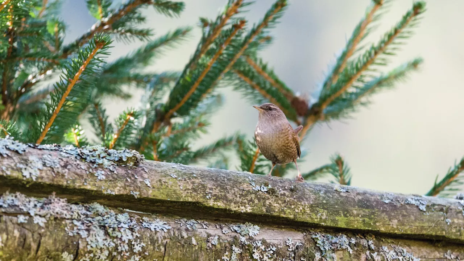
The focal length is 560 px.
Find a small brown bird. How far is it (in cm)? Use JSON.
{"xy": [277, 137], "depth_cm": 60.0}
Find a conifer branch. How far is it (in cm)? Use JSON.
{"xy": [201, 75], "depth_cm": 58.4}
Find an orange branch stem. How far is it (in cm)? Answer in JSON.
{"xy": [353, 78], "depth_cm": 65.8}
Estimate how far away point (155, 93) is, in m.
0.651
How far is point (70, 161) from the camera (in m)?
0.403
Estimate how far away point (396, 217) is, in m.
0.477
